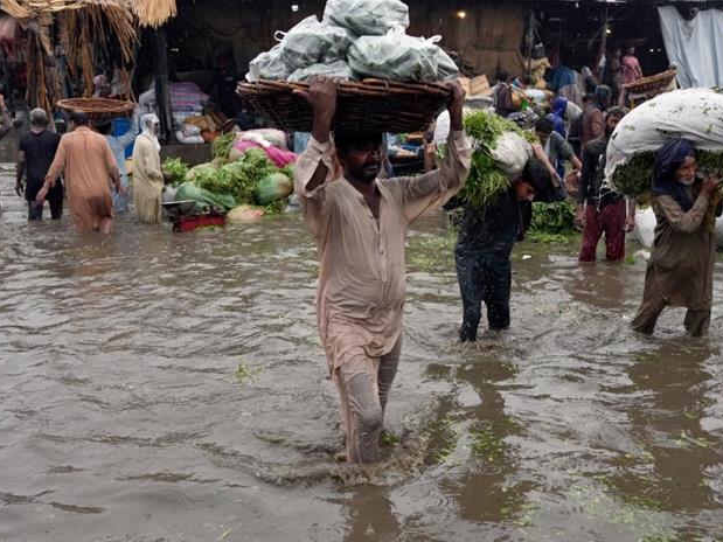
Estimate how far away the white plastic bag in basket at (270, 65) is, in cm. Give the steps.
Edges: (246, 74), (289, 74)
True size ≈ 18.9 cm
Size in pixels = 289 - 246 = 43 px
Focal length ≈ 790 px
Depth = focal length * true size / size in pixels = 790 * 18.9 / 43 = 347.2 cm
